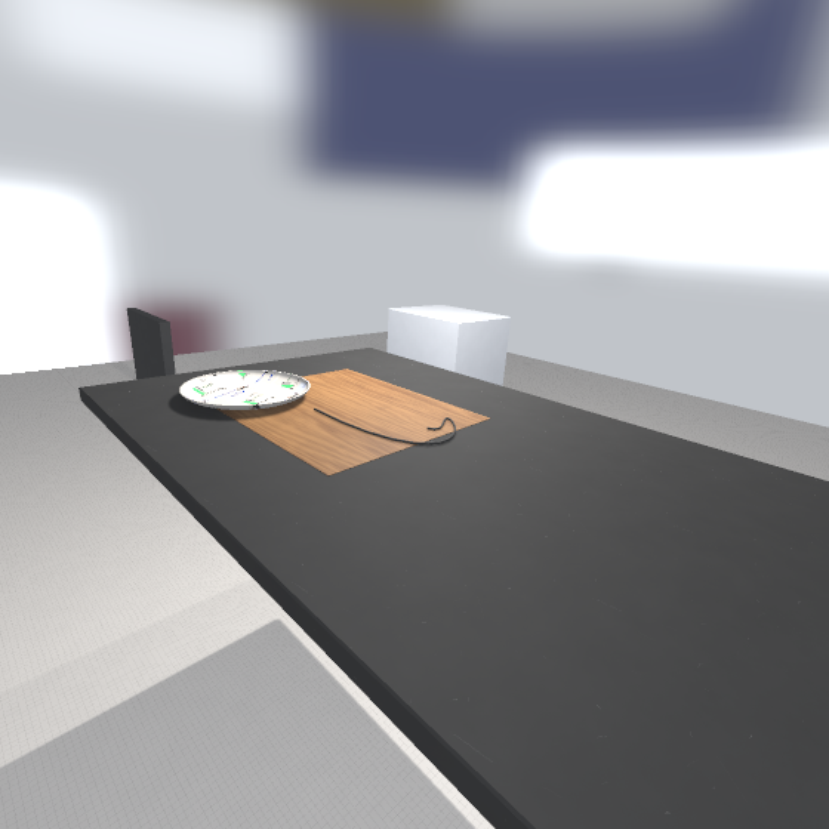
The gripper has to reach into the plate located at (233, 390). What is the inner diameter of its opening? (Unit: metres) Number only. 0.233
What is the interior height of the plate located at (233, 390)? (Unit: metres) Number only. 0.018
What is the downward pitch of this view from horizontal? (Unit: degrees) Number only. 20
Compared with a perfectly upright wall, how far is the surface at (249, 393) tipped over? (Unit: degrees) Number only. 90
